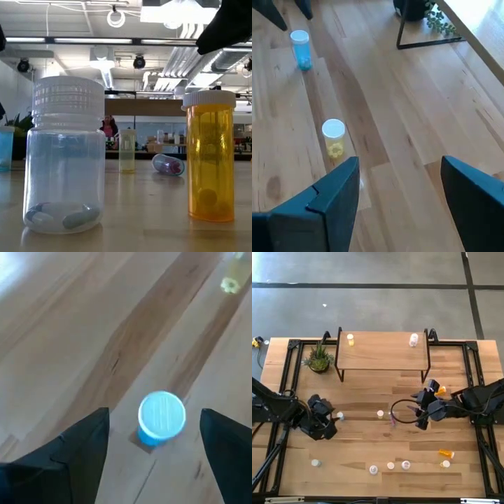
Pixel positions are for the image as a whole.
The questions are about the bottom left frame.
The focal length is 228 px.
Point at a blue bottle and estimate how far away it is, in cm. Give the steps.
Location: (161, 418)
Endpoints: (138, 418), (185, 421)
Apparent size = sqrt((185 - 138)^2 + (421 - 418)^2) = 47 px
Actual size: about 2.6 cm
Depth = focal length * actual size / apparent size = 228 * 2.6 / 47 = 12.6 cm
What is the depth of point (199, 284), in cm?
24.7
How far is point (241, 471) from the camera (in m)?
0.074
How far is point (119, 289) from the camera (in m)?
0.241
